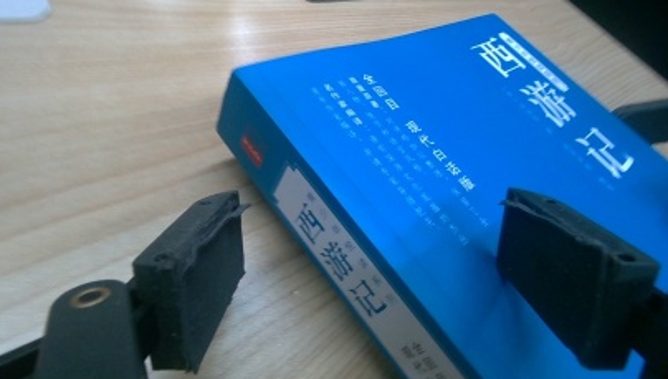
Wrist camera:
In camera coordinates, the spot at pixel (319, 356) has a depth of 4.6 in.
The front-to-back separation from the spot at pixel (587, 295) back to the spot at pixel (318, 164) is 1.5 in.
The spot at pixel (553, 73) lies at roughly 7.4 in from the camera.
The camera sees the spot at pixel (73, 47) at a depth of 5.8 in.
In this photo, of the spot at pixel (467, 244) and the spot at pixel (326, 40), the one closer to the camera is the spot at pixel (467, 244).
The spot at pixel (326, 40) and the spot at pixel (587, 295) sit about 7.5 in from each other.
